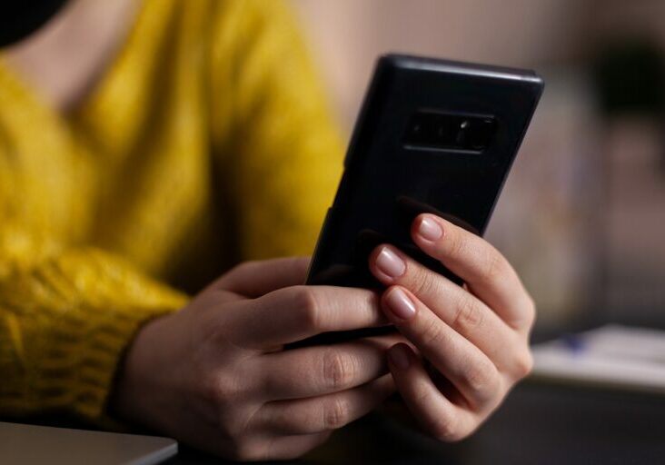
The estimated length of the black smartphone is 145 millimeters.
In reality, the black smartphone is 70 millimeters wide.
